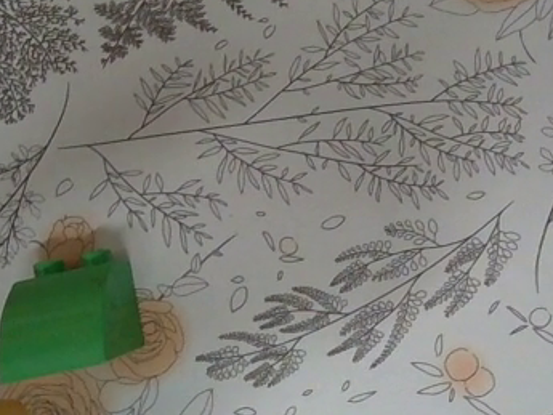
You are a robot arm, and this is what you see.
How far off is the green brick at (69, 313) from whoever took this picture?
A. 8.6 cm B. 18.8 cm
B
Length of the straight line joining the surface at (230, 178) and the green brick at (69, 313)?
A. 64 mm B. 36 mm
A
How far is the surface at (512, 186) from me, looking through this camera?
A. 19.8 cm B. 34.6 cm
A
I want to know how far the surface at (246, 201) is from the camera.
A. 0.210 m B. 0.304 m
A
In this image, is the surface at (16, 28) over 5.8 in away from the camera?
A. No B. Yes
B
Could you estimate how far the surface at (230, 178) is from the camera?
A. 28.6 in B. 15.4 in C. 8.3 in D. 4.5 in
C
